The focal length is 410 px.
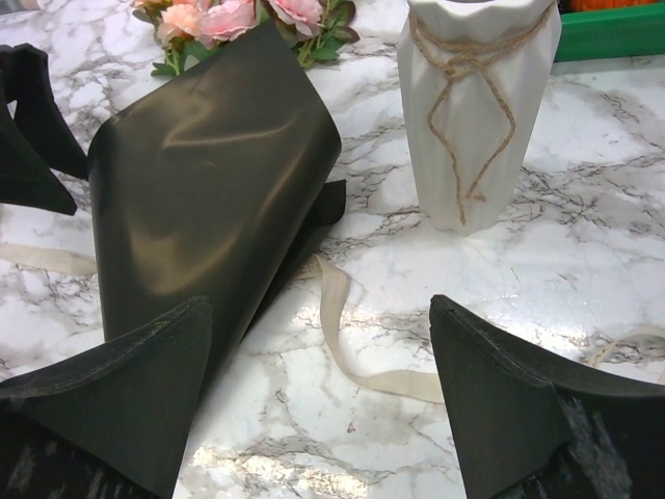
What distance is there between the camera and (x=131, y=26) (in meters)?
0.57

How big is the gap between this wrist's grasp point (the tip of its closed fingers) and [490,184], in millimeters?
176

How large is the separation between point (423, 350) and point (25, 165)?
357 mm

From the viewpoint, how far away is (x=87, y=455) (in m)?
0.07

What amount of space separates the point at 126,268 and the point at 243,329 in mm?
112

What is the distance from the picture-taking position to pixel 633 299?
12.58 inches

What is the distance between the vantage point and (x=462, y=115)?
20.4cm

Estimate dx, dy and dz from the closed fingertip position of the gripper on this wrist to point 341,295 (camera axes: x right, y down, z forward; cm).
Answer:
(1.2, 2.1, 23.2)

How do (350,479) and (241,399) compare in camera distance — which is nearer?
(350,479)

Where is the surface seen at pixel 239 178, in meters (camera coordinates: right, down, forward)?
(-0.079, -0.061, 0.337)

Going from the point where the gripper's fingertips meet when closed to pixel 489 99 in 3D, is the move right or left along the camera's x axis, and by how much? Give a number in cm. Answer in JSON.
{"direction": "right", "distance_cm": 7.9}

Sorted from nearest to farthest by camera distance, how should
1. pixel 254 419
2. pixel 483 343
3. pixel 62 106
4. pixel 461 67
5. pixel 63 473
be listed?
pixel 63 473
pixel 483 343
pixel 461 67
pixel 254 419
pixel 62 106

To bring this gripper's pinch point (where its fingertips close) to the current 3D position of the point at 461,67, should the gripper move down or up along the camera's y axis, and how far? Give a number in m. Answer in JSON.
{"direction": "up", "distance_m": 0.102}

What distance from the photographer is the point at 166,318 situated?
0.12m

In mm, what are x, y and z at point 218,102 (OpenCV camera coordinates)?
(-100, -128, 349)

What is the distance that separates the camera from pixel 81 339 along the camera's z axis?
43.9 cm

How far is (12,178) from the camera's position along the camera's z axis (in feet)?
1.05

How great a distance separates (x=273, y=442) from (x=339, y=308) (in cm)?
13.1

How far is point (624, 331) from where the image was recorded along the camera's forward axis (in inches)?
12.39

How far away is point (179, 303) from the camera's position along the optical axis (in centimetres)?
33.7

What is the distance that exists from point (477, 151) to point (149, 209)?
0.27m

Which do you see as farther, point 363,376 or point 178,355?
point 363,376

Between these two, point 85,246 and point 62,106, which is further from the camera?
point 62,106

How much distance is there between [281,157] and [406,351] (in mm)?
195

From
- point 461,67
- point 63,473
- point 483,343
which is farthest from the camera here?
point 461,67

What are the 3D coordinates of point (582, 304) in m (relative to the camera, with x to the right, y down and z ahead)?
(0.201, 0.043, 0.328)

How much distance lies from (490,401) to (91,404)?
0.08 meters
